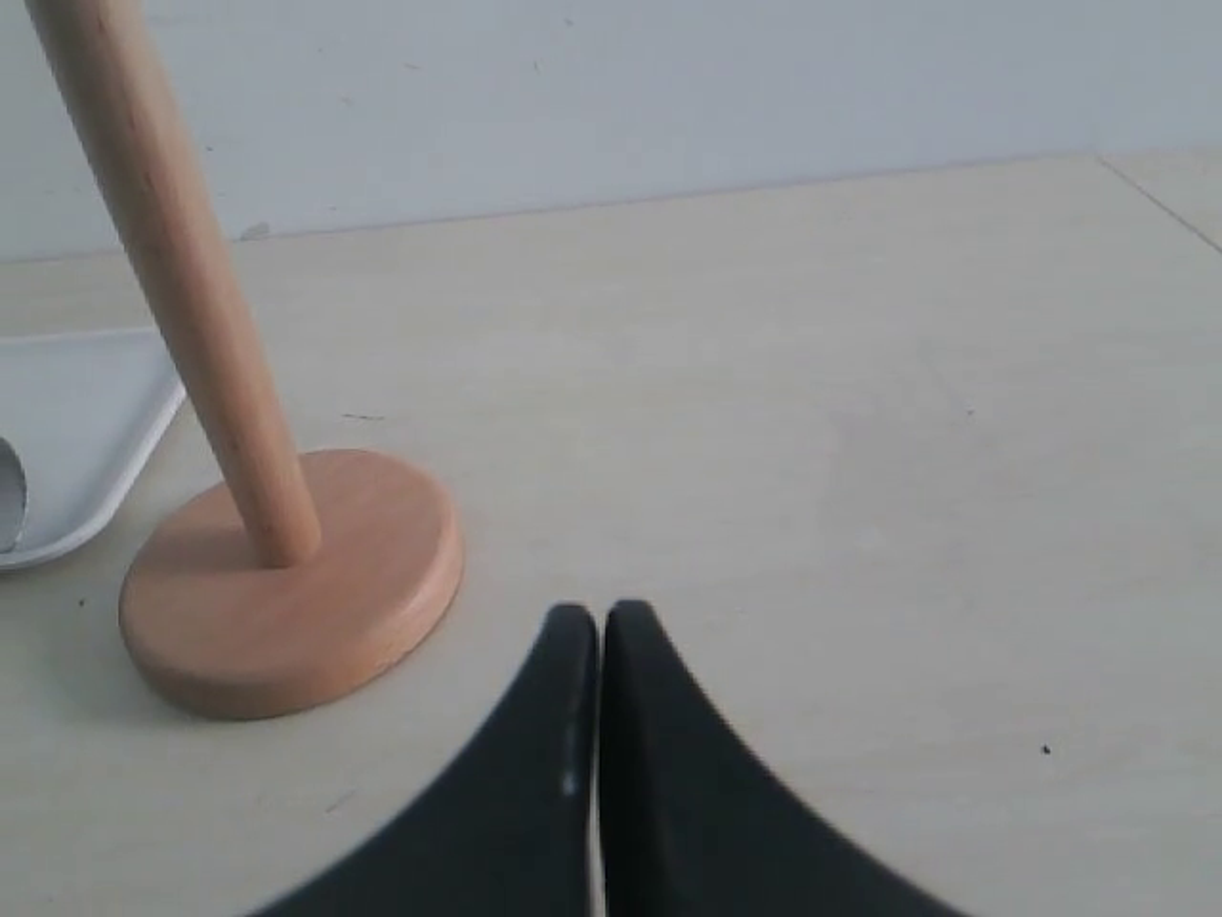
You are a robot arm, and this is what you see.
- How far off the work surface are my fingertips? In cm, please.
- ~16.9 centimeters
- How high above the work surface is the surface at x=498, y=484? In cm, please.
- ~0.0 centimeters
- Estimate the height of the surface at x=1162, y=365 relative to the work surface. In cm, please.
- ~0.0 centimeters
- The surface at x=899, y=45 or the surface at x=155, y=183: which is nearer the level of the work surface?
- the surface at x=899, y=45
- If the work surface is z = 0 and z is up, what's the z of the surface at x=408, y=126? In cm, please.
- ~6.9 centimeters
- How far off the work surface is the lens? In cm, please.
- ~26.5 centimeters
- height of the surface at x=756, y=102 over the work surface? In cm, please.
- ~6.2 centimeters
